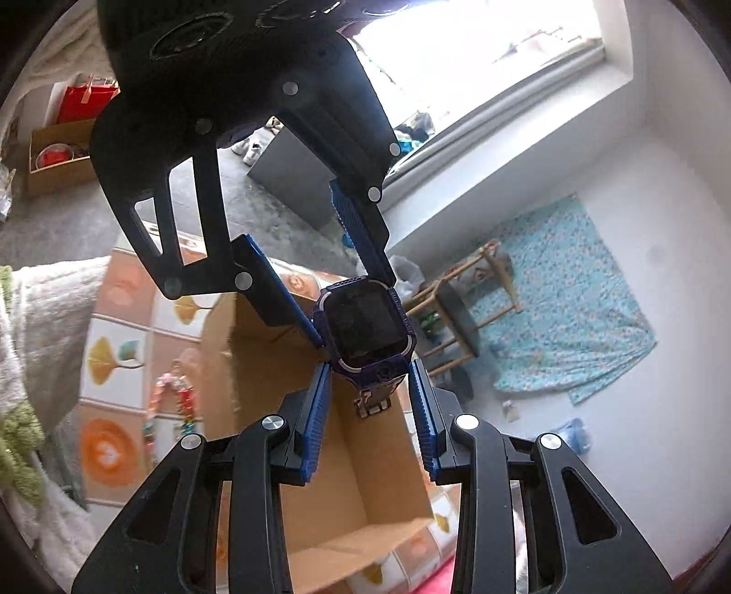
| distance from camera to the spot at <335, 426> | 15.2 inches |
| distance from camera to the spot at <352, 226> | 5.3 inches |
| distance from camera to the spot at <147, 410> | 8.3 inches |
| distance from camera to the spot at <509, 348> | 64.9 inches |
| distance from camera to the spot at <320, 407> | 3.8 inches |
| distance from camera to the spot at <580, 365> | 53.8 inches |
